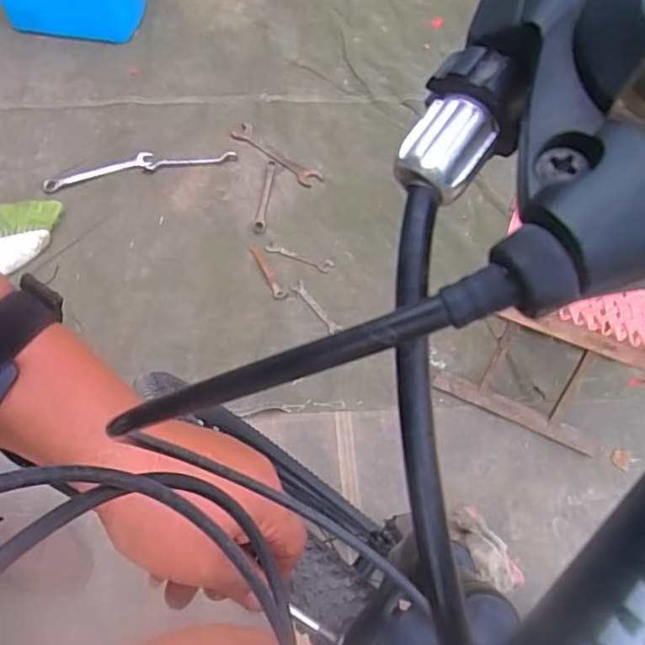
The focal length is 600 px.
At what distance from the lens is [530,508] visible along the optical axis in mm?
1005

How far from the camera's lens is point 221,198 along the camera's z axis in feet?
4.416

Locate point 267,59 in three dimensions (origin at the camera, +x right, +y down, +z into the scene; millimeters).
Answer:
(-148, -707, 1604)

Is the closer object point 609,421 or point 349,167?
point 609,421

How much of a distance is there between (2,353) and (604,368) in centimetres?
111.3

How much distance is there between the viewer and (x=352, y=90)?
155.6 centimetres

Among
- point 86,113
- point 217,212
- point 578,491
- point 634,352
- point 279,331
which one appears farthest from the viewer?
point 86,113

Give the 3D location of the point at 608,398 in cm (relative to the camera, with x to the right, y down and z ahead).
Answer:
(53.2, 14.2, 111.0)

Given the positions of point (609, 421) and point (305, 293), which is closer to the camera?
point (609, 421)

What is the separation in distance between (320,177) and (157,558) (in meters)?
1.200

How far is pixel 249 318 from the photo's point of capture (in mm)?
1188

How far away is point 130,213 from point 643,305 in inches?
40.72

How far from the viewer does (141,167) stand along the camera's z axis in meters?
1.373

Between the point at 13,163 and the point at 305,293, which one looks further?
the point at 13,163

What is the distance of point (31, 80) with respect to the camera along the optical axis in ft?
5.100

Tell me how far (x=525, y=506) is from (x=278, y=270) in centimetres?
64.8

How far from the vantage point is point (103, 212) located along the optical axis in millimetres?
1337

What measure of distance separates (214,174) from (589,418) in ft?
3.127

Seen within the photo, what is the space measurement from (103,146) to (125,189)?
0.153m

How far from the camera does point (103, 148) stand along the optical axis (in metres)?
1.431

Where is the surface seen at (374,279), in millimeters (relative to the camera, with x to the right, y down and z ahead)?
(107, -88, 1228)

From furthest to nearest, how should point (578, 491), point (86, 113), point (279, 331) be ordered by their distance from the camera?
point (86, 113), point (279, 331), point (578, 491)

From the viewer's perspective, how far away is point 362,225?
4.297ft
